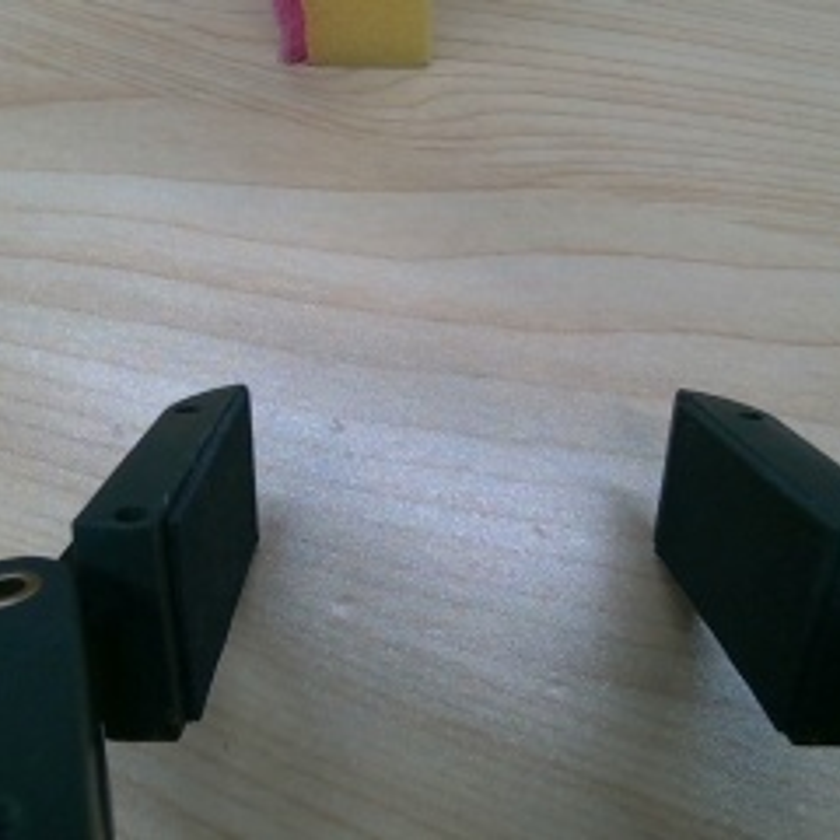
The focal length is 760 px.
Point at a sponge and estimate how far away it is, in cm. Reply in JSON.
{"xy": [344, 43], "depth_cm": 15.3}
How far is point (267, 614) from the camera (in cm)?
10.3
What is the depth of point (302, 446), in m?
0.115
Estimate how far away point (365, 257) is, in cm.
13.3
